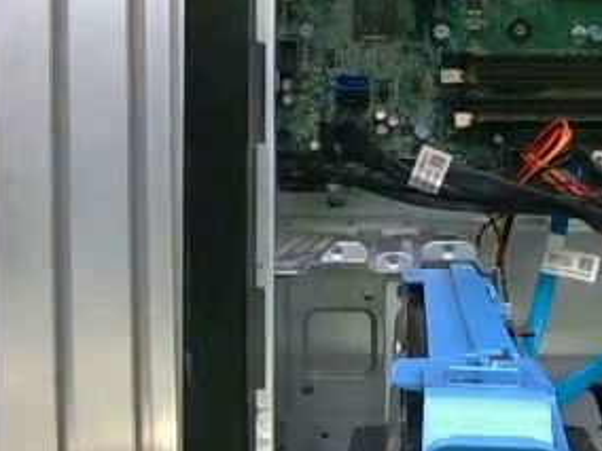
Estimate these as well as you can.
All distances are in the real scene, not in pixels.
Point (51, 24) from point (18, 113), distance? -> Approximately 49 mm.
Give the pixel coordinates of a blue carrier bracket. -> (480, 420)
